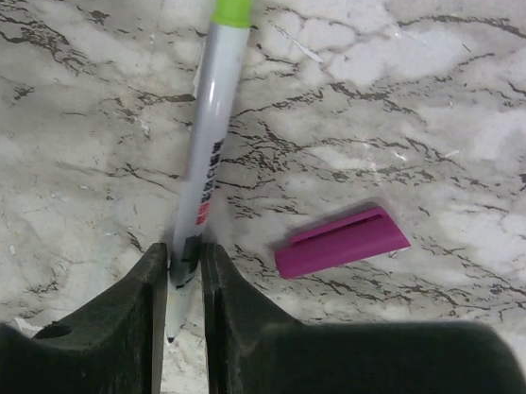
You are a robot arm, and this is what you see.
Vertical direction in the photo, the magenta cap @ (364, 235) to the pen @ (228, 33): up.
The horizontal direction the pen @ (228, 33) must move in the image to reach the magenta cap @ (364, 235) is right.
